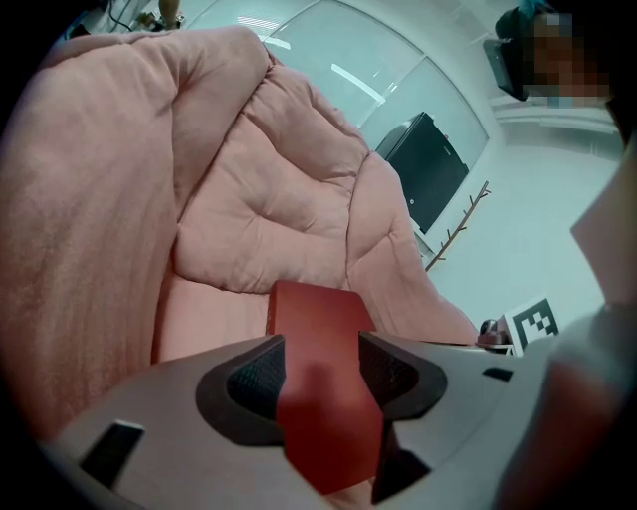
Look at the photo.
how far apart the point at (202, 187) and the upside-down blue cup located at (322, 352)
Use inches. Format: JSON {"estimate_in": null}
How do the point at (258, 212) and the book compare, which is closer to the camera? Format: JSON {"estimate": "book"}
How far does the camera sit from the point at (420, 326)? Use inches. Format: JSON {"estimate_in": 9.2}
